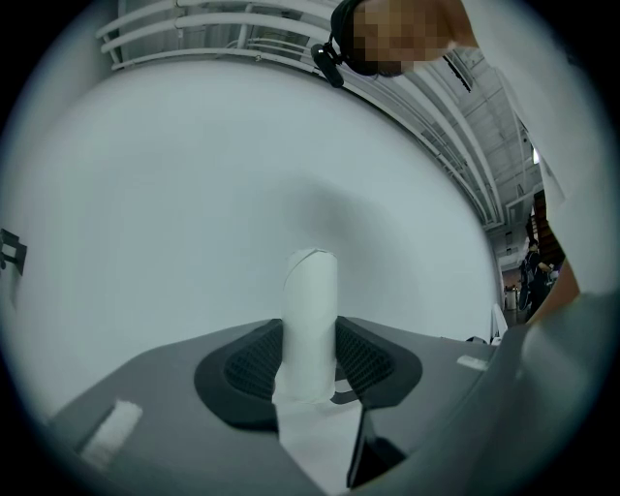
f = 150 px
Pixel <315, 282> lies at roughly 0.116 metres from the camera.
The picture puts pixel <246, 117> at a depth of 0.356 metres.
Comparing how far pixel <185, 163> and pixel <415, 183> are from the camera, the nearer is pixel <185, 163>.
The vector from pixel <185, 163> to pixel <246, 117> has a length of 0.261 metres.
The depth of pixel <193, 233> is 0.217 metres.
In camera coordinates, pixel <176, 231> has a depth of 0.206 metres.
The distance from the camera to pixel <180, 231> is 0.209 metres.
